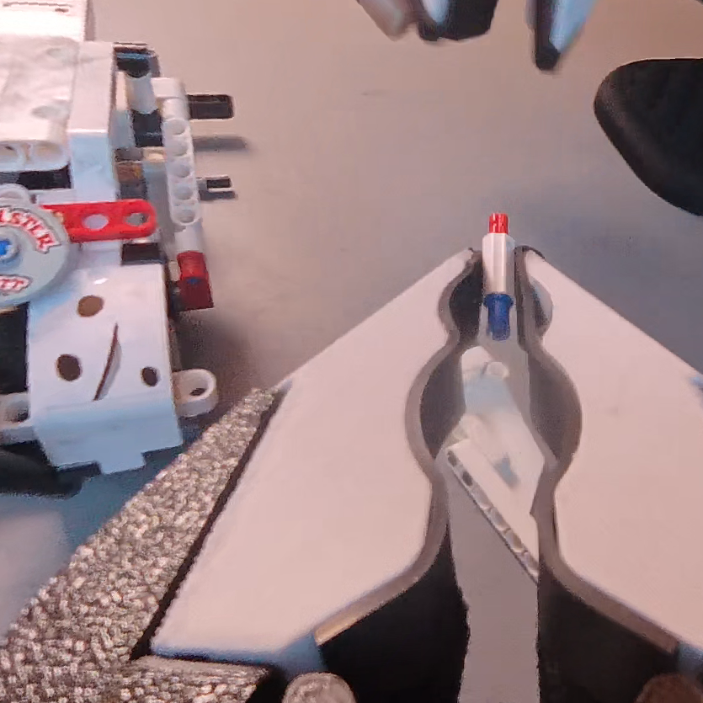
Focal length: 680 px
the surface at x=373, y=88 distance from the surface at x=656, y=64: 6.3in
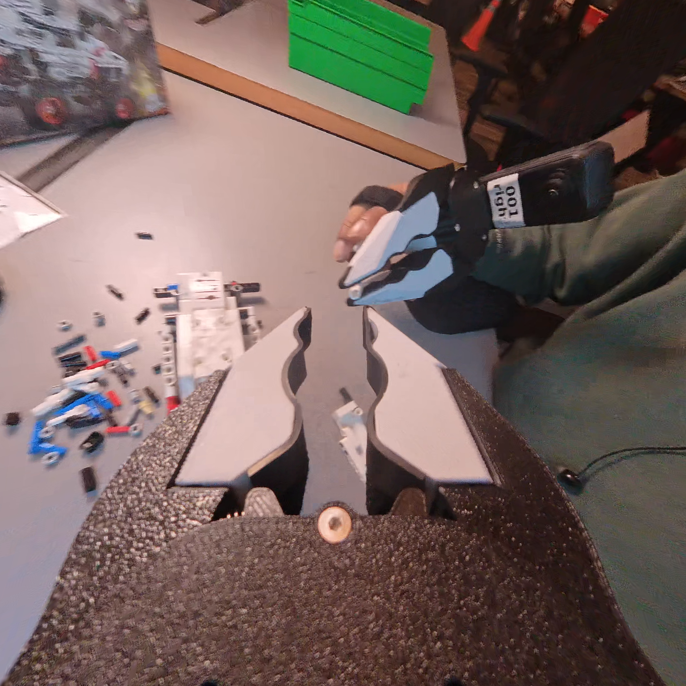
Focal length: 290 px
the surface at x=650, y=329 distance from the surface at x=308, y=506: 12.7in
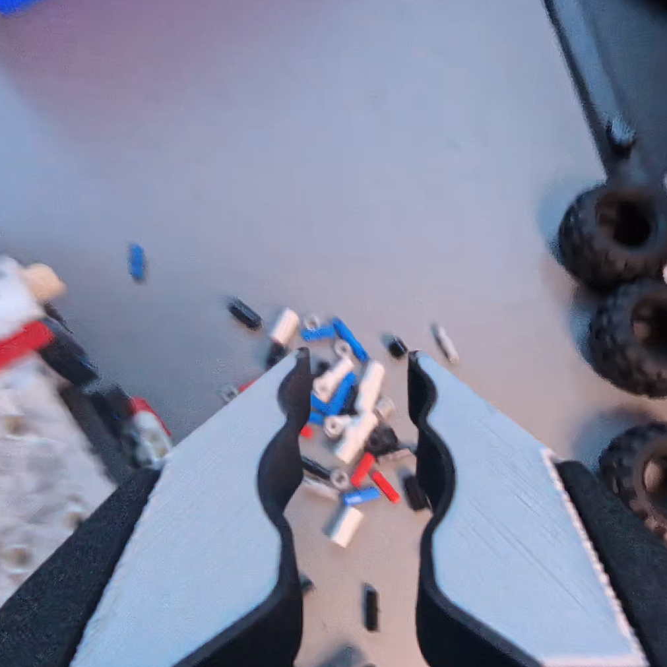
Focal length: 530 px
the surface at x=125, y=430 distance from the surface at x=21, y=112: 8.2in
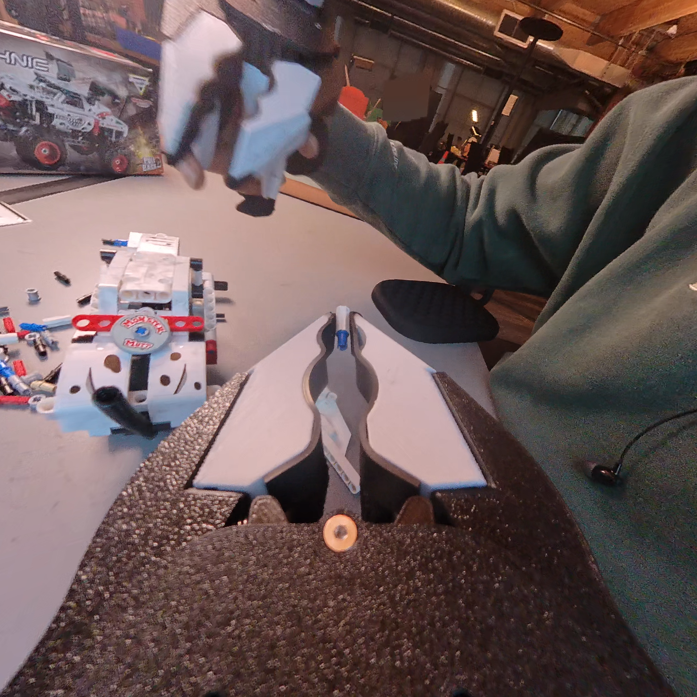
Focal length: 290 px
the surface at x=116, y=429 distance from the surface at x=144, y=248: 5.1in
